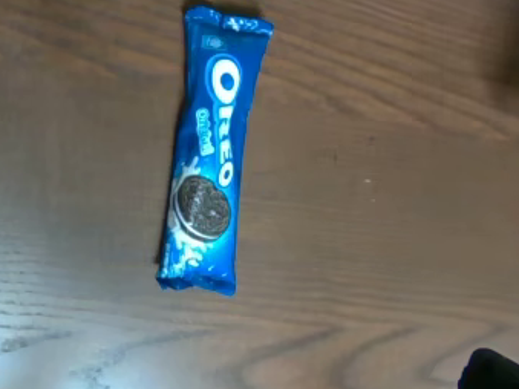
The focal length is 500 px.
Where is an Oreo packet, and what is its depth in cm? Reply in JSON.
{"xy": [227, 39], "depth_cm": 34.2}
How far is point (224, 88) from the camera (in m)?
0.34
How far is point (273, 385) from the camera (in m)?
0.41
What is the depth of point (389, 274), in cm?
43.6
